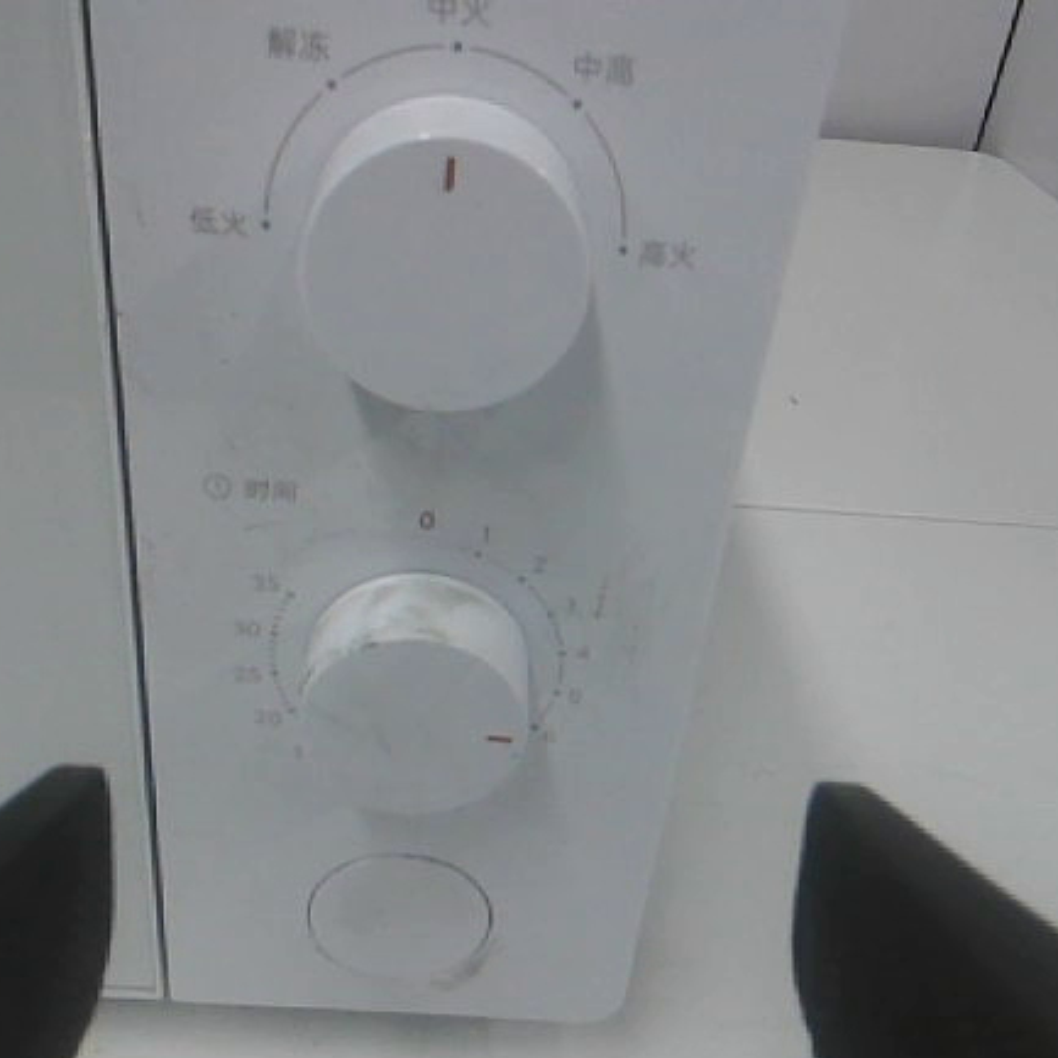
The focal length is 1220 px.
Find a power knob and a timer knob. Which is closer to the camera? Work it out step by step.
Power knob: at (441, 252), depth: about 14.9 cm
Timer knob: at (414, 692), depth: about 18.4 cm
Compare the depths: 14.9 < 18.4
Closer: power knob
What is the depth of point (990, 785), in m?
0.338
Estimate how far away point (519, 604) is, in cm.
19.5
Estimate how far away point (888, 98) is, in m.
0.913
